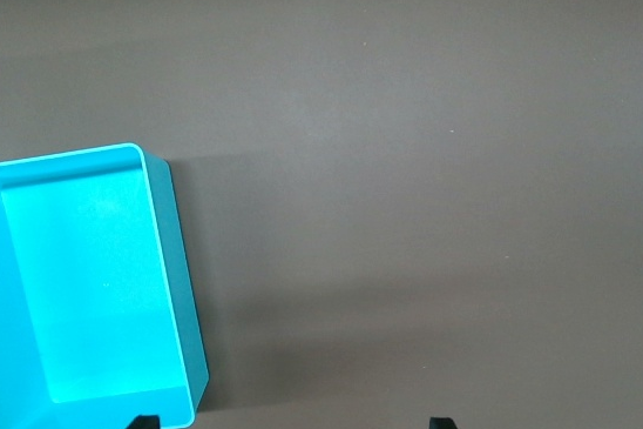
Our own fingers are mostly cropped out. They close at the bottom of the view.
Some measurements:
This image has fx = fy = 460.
the bin near x=182, y=307 sideways correction	15.9 cm to the left
